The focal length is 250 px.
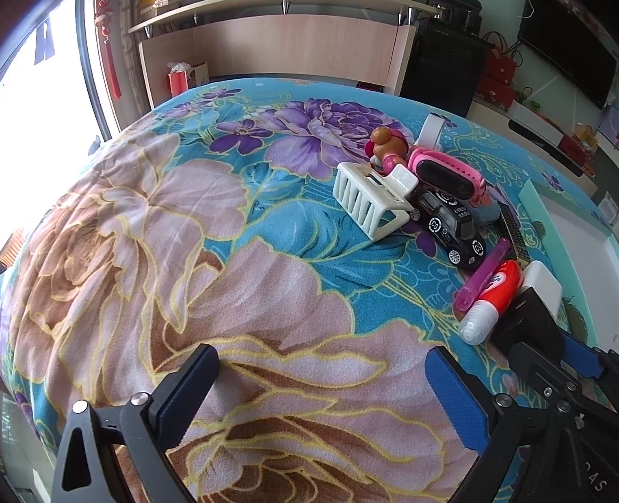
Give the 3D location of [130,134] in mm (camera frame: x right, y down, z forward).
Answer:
(-244, -165, 248)

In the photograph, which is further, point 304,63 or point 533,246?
point 304,63

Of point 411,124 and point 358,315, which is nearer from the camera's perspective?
point 358,315

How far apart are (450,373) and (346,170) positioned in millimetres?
135

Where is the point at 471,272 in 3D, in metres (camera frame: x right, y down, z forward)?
(0.116, 0.013, 0.152)

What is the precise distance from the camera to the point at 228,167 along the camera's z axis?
0.205 m

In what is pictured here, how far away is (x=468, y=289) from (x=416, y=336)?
44mm

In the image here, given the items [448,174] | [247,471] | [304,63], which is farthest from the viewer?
[304,63]

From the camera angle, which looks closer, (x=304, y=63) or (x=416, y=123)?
(x=416, y=123)

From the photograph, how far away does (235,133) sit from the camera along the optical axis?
0.235m

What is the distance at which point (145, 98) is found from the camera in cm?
96.0

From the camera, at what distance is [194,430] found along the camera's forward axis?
0.088 m

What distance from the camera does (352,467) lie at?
8.1 centimetres

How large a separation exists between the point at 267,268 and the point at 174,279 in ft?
0.193

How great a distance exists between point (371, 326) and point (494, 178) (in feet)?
0.904

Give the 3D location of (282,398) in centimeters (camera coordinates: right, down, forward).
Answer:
(-1.3, 6.8, 10.1)

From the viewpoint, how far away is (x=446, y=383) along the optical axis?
7.9 centimetres

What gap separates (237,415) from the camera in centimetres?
9.4

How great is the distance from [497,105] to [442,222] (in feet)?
5.222

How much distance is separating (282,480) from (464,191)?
0.665 ft

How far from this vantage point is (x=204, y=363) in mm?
92

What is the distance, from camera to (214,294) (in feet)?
0.431

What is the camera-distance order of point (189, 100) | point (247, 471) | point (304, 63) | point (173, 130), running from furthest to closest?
1. point (304, 63)
2. point (189, 100)
3. point (173, 130)
4. point (247, 471)
